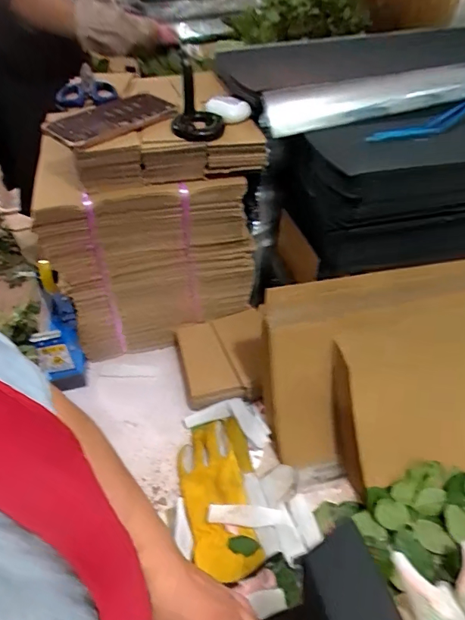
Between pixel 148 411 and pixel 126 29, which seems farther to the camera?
pixel 126 29

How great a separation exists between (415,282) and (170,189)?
0.35 meters

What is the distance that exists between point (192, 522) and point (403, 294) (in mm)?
405

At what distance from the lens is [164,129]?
541 mm

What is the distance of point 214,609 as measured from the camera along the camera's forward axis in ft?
1.30

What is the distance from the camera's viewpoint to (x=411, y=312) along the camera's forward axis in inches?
21.82

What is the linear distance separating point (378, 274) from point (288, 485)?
298 millimetres

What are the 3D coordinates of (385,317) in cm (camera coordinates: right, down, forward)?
(19.5, 0.9, 54.9)

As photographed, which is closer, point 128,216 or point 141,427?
point 128,216

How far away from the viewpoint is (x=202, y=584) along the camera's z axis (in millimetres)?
417

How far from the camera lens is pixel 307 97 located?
604 mm

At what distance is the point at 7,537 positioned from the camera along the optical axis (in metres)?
0.19

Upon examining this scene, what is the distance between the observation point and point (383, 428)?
56.4 cm

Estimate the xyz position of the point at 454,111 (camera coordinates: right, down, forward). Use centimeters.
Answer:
(32.0, -28.6, 62.3)

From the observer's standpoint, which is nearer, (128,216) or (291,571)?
(291,571)

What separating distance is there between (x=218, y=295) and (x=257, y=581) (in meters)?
0.41

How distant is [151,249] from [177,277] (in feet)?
0.23

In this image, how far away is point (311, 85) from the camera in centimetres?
59.7

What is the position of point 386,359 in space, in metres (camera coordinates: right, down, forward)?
(0.196, 0.063, 0.551)

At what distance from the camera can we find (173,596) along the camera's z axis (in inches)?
15.82

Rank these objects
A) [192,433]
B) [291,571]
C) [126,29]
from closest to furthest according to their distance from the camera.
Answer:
[291,571] < [192,433] < [126,29]

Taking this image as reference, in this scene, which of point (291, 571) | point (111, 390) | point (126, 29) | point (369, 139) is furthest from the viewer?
point (126, 29)

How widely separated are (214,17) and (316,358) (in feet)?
5.99
